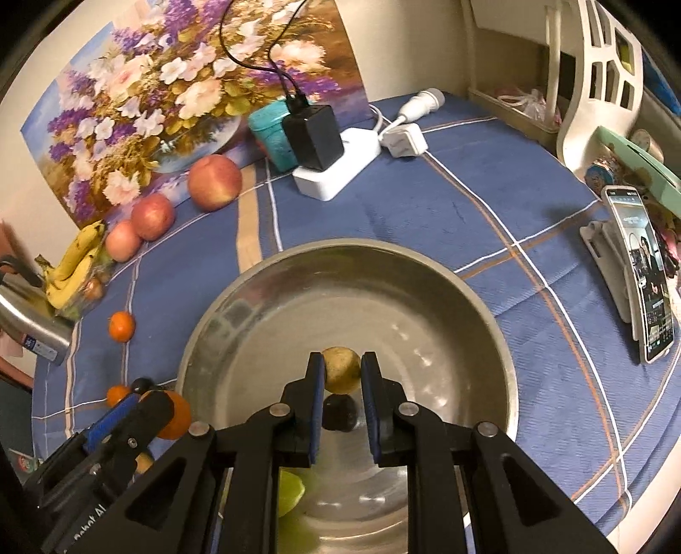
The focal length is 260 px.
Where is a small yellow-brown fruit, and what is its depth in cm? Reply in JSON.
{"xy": [341, 370], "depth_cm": 11.9}
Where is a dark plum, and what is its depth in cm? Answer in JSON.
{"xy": [339, 412], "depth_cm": 14.4}
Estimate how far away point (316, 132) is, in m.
0.213
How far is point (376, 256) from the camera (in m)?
0.185
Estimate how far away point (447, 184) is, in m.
0.241
